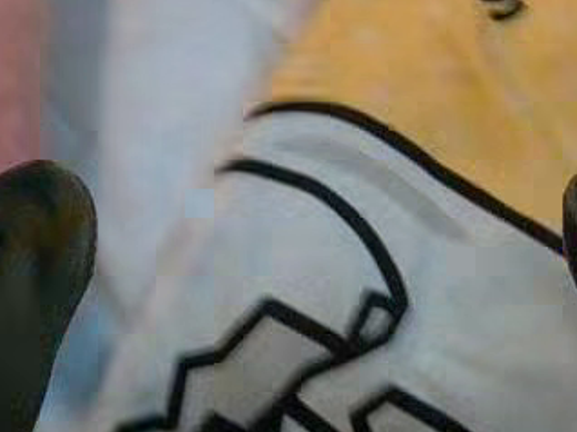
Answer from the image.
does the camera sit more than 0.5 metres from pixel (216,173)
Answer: nope
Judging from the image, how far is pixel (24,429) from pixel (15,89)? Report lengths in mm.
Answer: 162 millimetres
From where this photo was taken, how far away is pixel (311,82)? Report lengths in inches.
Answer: 10.7 inches
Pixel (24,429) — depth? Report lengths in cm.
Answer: 8.1 centimetres
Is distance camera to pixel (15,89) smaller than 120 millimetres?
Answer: nope
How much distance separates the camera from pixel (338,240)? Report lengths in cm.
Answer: 24.8 centimetres
